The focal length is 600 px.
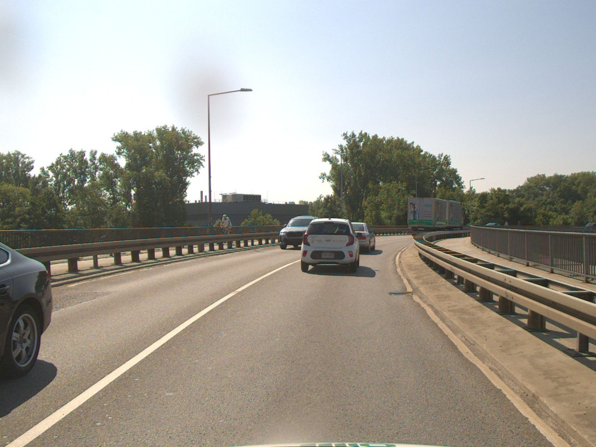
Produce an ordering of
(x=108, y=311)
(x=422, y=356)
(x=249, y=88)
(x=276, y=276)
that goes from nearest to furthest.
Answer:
1. (x=422, y=356)
2. (x=108, y=311)
3. (x=276, y=276)
4. (x=249, y=88)

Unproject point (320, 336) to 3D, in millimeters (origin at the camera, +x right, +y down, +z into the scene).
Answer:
(284, 1332, 7420)

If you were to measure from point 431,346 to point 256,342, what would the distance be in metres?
2.05

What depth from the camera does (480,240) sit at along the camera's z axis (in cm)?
2767

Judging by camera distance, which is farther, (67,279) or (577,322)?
(67,279)

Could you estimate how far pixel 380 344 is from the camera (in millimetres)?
6962

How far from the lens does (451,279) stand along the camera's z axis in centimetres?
1314

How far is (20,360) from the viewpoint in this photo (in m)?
6.20

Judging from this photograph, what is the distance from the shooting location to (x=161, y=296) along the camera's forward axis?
11.2 m

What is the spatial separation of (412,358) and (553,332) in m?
1.90

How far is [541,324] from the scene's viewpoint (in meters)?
7.36

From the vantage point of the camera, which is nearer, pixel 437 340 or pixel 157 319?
pixel 437 340

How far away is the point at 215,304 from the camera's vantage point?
10.0 metres

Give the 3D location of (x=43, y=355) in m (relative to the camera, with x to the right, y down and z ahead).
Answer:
(-2.66, 1.32, 6.38)

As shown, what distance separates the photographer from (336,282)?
13736 millimetres

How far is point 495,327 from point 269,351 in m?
2.92

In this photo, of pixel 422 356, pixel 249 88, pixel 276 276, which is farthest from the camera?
pixel 249 88

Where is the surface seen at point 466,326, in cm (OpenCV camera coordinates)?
(226, 131, 799)

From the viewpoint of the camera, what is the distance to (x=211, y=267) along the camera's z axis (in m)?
17.6

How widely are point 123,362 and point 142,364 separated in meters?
0.25

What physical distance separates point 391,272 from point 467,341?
946 centimetres

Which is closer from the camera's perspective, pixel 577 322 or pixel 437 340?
pixel 577 322

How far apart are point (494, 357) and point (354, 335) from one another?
182cm
